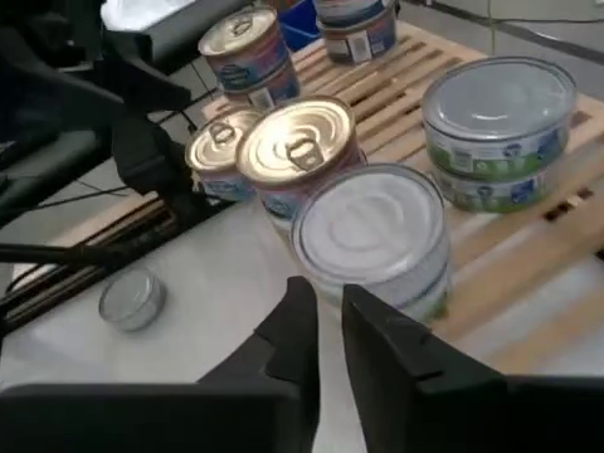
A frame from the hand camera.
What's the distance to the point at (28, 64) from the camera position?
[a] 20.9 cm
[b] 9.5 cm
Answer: a
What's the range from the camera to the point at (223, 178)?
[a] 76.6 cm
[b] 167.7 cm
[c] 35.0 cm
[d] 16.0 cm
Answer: c
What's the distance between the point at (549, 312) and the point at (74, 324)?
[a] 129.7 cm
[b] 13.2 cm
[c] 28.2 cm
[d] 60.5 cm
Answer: d
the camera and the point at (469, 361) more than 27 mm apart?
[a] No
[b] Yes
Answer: b
